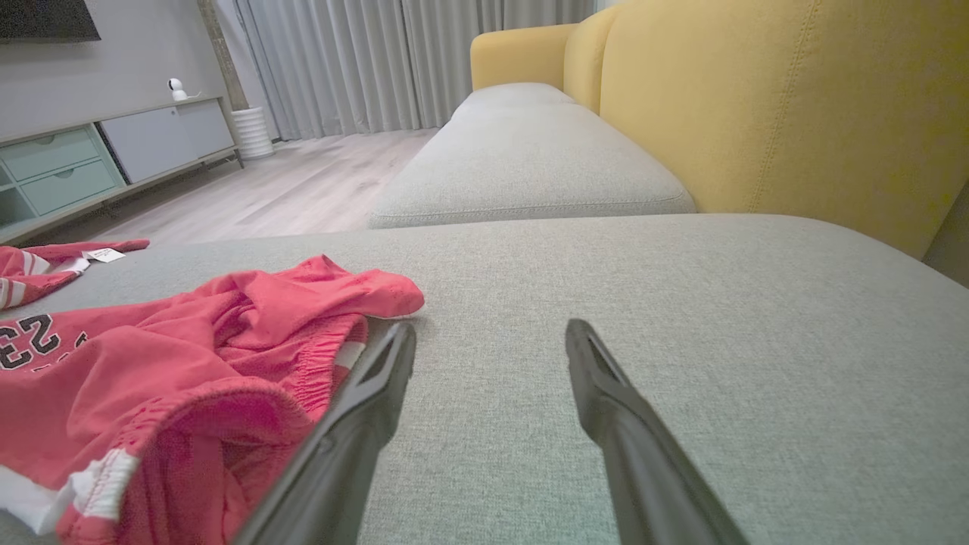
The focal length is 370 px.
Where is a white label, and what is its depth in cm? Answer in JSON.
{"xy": [106, 254], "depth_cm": 46.5}
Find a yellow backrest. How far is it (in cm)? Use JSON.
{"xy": [792, 99], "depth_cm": 43.7}
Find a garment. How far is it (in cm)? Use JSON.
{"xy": [176, 464], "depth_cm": 14.8}
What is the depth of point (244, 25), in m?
3.126
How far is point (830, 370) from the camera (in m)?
0.202
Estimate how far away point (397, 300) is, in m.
0.239
